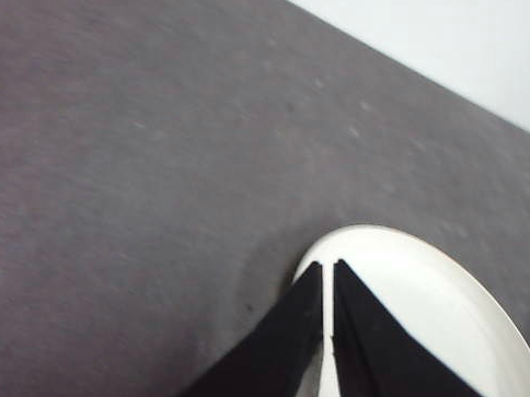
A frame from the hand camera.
the white plate near (452, 331) forward offset from the fingertips along the approach axis (m): 0.201
the white plate near (452, 331) horizontal offset from tool tip (m; positive means left): -0.092
